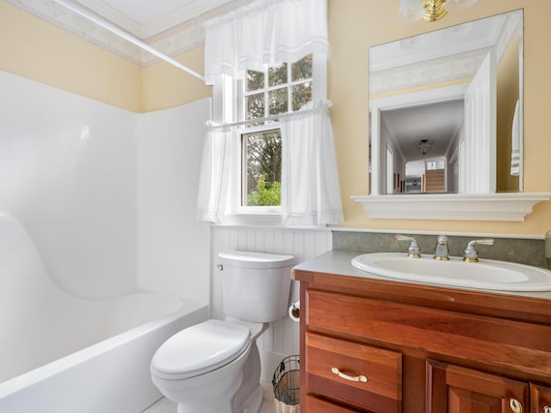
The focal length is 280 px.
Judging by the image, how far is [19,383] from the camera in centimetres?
106

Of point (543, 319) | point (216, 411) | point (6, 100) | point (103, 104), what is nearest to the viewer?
point (543, 319)

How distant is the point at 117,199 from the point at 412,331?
2179mm

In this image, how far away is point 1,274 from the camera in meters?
1.60

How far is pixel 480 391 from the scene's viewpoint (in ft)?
2.56

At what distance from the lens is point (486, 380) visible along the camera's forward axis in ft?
2.54

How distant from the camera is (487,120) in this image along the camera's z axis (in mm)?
1226

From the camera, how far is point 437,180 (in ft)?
4.36

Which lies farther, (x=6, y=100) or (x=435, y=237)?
(x=6, y=100)

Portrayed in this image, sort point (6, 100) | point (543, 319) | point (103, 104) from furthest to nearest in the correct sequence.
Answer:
point (103, 104)
point (6, 100)
point (543, 319)

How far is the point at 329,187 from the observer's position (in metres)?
1.48

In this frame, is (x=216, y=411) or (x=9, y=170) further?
(x=9, y=170)

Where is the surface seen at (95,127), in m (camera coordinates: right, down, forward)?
(-1.33, -0.59, 2.03)

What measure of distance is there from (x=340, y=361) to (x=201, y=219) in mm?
1209

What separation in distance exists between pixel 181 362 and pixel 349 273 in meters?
0.80

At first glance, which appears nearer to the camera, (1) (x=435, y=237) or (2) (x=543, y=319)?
(2) (x=543, y=319)

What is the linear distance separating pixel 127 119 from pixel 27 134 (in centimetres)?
68

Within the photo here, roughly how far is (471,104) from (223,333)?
161 cm

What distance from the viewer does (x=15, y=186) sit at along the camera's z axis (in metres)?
1.66

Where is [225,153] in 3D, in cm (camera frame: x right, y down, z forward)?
(-33, -35, 181)

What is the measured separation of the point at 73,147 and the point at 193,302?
138 cm

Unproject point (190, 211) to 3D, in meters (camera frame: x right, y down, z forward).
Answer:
(-0.63, 0.04, 2.04)

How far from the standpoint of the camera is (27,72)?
1.72m
